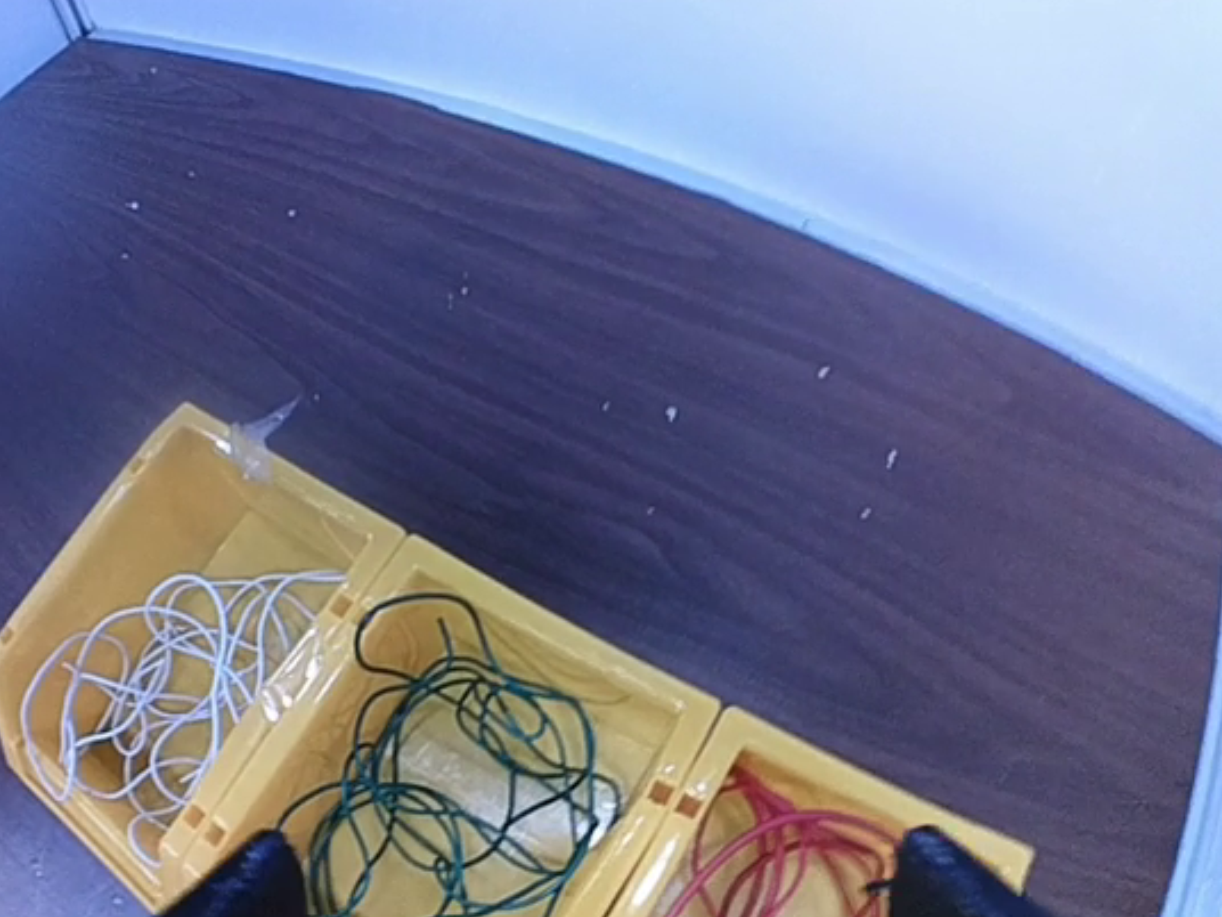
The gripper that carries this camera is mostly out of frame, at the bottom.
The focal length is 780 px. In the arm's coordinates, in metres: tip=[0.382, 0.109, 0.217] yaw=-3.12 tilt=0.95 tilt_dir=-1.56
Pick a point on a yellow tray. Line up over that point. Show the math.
Yellow tray: pixel (819, 783)
Going straight down, the gripper lands at: (597, 887)
Offset right in the image ≈ 0.070 m
Offset up in the image ≈ 0.029 m
Image right, in the arm's axes = (cos(yaw), sin(yaw)) = (cos(-3.12), sin(-3.12)) = (-1.000, -0.022)
Image up, in the arm's axes = (-sin(yaw), cos(yaw)) = (0.022, -1.000)
Move = offset right × image right + offset up × image up = 0.070 × (-1.000, -0.022) + 0.029 × (0.022, -1.000) = (-0.069, -0.031) m
Target = tip + move = (0.382, 0.109) + (-0.069, -0.031) = (0.313, 0.078) m
Distance to move = √((-0.069)² + (-0.031)²) = 0.076 m
Already lined up (within 0.02 m)? 0.076 ≥ 0.02, so no
